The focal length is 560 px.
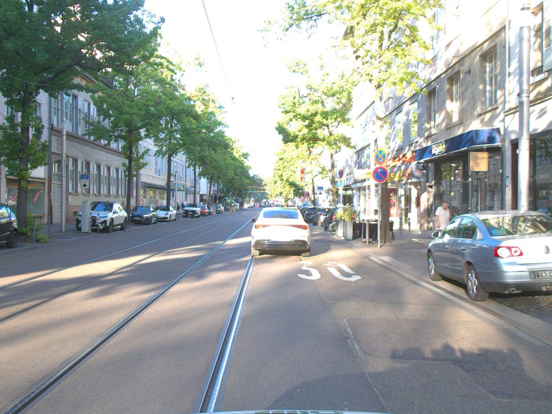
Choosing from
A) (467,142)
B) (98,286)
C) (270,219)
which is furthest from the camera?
(467,142)

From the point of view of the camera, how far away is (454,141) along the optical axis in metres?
23.0

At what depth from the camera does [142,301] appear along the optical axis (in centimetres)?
906

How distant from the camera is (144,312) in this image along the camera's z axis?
26.6 ft

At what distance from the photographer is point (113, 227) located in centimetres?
3244

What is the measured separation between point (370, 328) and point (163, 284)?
515cm

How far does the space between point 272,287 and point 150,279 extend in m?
2.80

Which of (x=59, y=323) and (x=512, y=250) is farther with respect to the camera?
(x=512, y=250)

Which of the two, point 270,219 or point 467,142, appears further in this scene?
point 467,142

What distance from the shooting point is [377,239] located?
23810 millimetres

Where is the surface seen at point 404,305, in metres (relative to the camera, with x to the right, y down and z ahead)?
(2.05, 1.49, 8.88)

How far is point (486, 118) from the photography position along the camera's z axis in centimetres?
2218

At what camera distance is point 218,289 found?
398 inches

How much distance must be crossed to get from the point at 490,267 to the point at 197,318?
4918 millimetres

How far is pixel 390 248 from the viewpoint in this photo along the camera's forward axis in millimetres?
19655

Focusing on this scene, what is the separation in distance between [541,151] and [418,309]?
13702 millimetres

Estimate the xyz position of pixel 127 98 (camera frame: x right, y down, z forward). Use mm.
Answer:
(-10514, -7275, 39164)

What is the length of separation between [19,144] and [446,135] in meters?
19.5

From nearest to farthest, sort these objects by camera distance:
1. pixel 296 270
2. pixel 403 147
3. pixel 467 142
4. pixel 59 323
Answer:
pixel 59 323 < pixel 296 270 < pixel 467 142 < pixel 403 147

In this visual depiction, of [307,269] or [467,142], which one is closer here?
[307,269]

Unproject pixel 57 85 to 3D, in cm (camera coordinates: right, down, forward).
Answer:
(-960, -508, 2429)

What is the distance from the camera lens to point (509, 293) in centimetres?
977

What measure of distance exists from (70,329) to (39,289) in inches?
150
